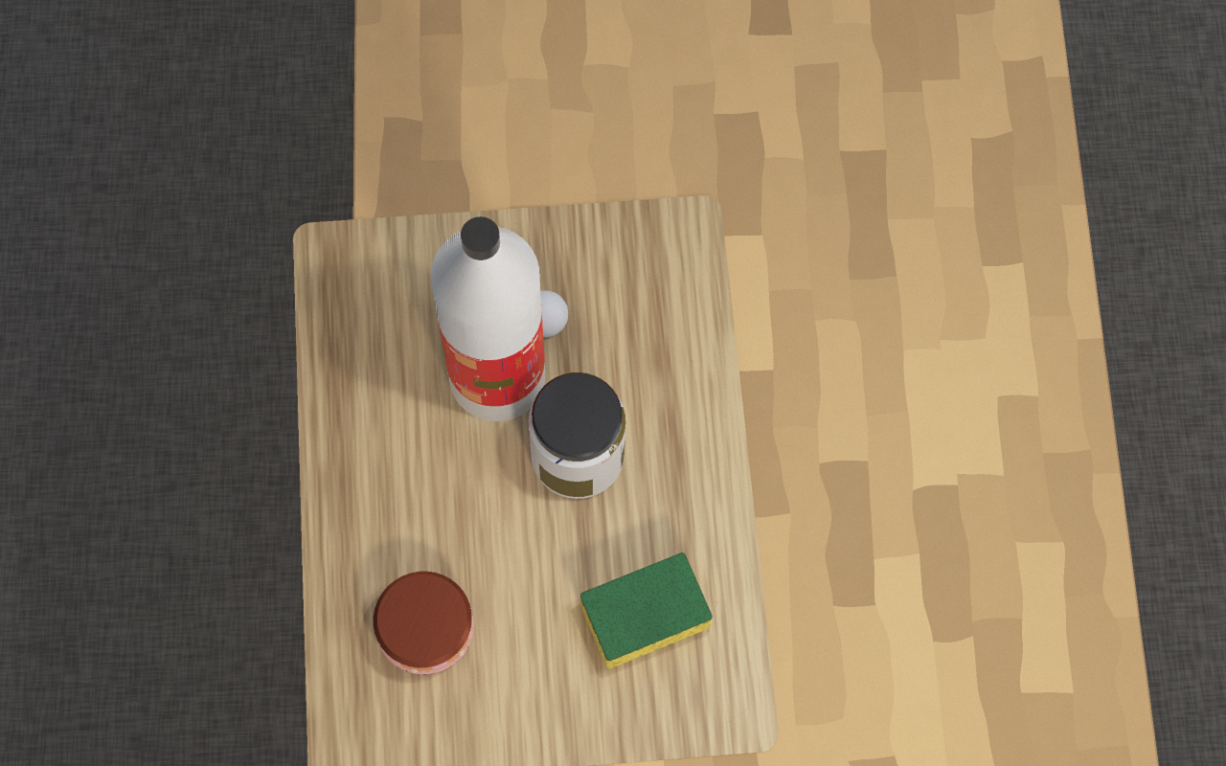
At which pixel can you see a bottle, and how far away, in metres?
(489,319), 1.620 metres

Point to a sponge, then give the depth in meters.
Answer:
(646, 610), 1.744 meters

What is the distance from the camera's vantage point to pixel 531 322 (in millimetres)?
1669

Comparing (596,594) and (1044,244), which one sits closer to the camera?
(596,594)

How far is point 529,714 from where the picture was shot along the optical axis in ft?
5.740

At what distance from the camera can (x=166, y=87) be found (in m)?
2.950

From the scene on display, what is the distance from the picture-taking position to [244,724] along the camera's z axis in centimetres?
262.8

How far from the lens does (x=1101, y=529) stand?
1.814 m

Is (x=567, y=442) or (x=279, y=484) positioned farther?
(x=279, y=484)

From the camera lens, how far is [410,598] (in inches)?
68.82

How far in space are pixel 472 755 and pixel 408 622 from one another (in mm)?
126

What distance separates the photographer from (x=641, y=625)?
174.0 centimetres

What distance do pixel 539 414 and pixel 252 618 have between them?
107.8cm

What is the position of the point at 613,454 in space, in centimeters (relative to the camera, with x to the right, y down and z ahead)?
(0.0, 6.1, 173.8)

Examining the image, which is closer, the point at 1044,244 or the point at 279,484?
the point at 1044,244

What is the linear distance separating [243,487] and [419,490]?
977mm

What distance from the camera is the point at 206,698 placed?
8.660 feet

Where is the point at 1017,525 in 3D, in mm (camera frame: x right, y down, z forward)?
(361, 127, 1814)

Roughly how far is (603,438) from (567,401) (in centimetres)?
4.5
